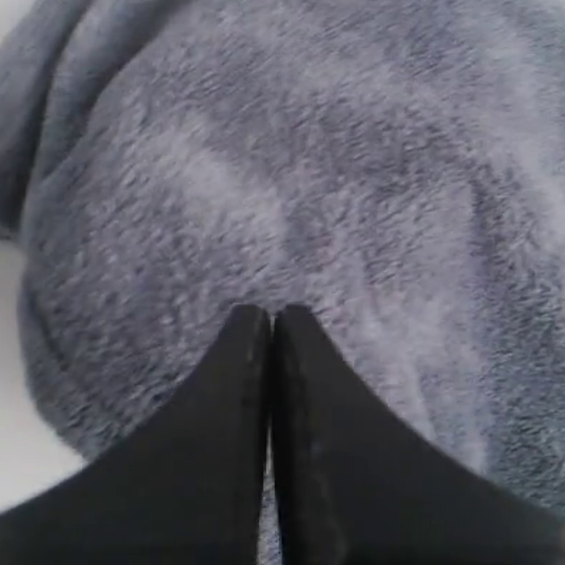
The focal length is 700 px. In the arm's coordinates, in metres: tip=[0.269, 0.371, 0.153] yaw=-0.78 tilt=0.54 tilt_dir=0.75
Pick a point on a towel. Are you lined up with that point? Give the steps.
Towel: at (322, 96)
Going straight down, the gripper lands at: (246, 355)
Error right in the image ≈ 0.017 m
Error up in the image ≈ 0.075 m
Image right, in the arm's axes = (cos(yaw), sin(yaw)) = (cos(-0.78), sin(-0.78)) = (0.711, -0.703)
Image up, in the arm's axes = (-sin(yaw), cos(yaw)) = (0.703, 0.711)
Move = error right * image right + error up * image up = 0.017 * (0.711, -0.703) + 0.075 * (0.703, 0.711) = (0.065, 0.041) m
Goal = tip + move = (0.269, 0.371) + (0.065, 0.041) = (0.334, 0.412) m
Length of the move = sqrt(0.065^2 + 0.041^2) = 0.077 m
Lined up (within 0.02 m)? 0.077 >= 0.02, so no
